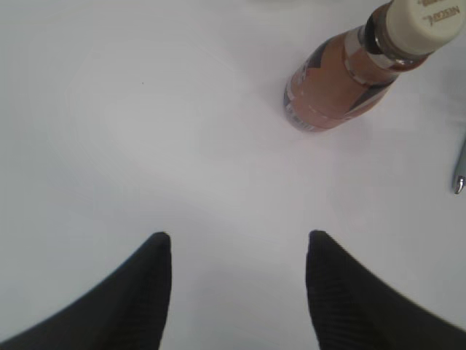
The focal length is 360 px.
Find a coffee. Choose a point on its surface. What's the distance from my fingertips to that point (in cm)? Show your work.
Where the fingertips would meet: pixel (239, 257), depth ≈ 12.0 cm
Coffee: pixel (350, 68), depth ≈ 20.9 cm
Forward = object depth - fingertip depth = 20.9 - 12.0 = 8.9 cm
Right of the fingertips ≈ 6.6 cm
Down from the fingertips ≈ -8.6 cm
Distance = sqrt(forward^2 + right^2 + down^2) = sqrt(8.9^2 + 6.6^2 + (-8.6)^2) = 14.0 cm
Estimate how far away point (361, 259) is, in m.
0.311
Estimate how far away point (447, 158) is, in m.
0.332
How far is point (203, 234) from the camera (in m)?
0.293
